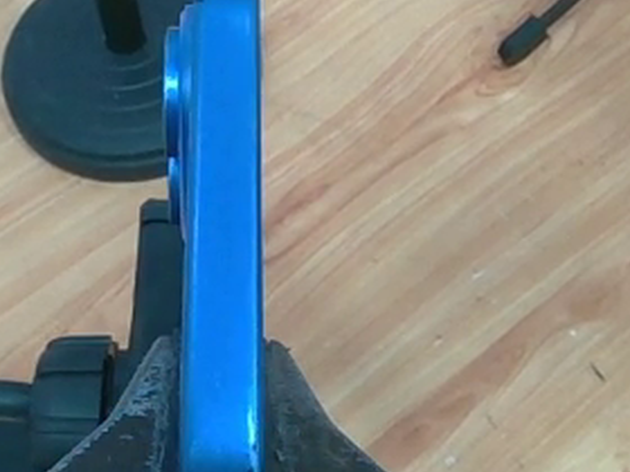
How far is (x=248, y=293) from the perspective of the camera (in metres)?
0.095

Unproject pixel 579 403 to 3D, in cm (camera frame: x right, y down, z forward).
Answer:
(9.4, 6.0, 35.8)

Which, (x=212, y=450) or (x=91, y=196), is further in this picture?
(x=91, y=196)

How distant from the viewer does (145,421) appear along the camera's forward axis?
0.351 feet

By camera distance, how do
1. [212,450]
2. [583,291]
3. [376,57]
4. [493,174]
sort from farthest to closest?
[376,57] > [493,174] > [583,291] > [212,450]

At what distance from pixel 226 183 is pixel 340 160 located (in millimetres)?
307

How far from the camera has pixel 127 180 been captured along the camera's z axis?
0.400 m

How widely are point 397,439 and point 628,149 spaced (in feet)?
0.523

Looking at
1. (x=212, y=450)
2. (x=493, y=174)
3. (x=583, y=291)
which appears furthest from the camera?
(x=493, y=174)

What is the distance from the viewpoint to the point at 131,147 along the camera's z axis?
39.0cm

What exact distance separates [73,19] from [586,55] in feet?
0.734

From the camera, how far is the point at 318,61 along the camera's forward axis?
43.1 cm

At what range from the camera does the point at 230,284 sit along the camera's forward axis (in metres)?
0.095

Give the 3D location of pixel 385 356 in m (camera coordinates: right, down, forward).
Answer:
(0.025, 0.045, 0.366)

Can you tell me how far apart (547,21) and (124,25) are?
0.178 m

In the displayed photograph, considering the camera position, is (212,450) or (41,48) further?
(41,48)

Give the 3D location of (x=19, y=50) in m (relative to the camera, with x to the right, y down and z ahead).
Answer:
(-0.128, -0.080, 0.412)

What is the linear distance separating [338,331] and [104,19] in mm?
155

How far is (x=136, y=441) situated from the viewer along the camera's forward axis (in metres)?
0.100

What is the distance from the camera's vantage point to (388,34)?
0.439 meters

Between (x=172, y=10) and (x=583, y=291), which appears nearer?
(x=583, y=291)

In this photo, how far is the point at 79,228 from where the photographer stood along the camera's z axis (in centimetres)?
38.9

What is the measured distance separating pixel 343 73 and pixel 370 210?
70 millimetres
